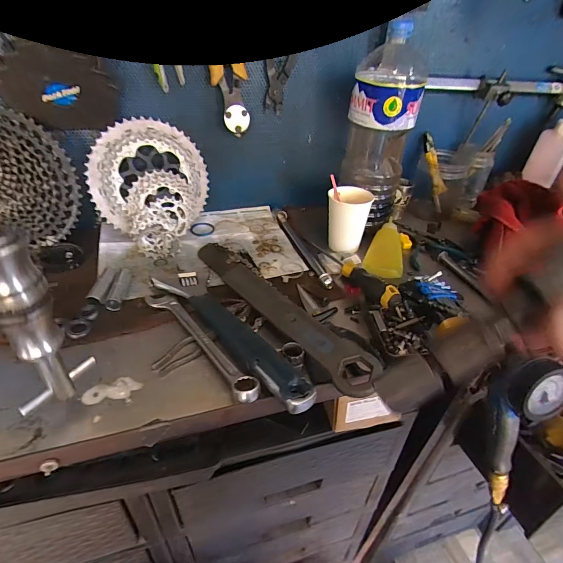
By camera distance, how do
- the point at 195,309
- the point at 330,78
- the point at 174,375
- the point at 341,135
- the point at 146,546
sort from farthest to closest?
1. the point at 341,135
2. the point at 330,78
3. the point at 146,546
4. the point at 195,309
5. the point at 174,375

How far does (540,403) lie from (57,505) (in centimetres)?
51.2

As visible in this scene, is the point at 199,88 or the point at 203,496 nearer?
the point at 203,496

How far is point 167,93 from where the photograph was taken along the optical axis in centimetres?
50.9

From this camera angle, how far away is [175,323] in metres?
0.42

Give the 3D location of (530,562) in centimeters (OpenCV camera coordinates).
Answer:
(69.9, 78.8, 99.4)

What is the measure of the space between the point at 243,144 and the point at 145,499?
1.721ft

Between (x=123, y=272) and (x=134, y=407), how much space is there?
20.9 cm

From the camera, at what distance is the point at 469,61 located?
0.62 m

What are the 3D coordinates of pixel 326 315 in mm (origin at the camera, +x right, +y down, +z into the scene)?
(56, 42, 439)

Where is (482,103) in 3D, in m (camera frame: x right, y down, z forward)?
(0.365, -0.324, 0.646)

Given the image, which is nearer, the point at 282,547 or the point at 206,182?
the point at 206,182

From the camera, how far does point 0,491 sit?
1.146 feet

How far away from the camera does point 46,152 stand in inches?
18.82

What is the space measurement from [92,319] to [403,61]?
584 mm

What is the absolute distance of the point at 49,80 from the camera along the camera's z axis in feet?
1.44

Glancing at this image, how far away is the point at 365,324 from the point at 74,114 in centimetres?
47.6

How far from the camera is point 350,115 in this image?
54.0 cm

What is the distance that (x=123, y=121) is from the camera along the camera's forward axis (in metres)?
0.51

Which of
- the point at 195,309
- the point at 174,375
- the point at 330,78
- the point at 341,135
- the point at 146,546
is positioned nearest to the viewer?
the point at 174,375

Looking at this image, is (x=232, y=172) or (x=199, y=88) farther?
(x=232, y=172)

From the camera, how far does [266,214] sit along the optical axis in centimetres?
66.5

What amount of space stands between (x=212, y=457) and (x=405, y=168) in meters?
0.61
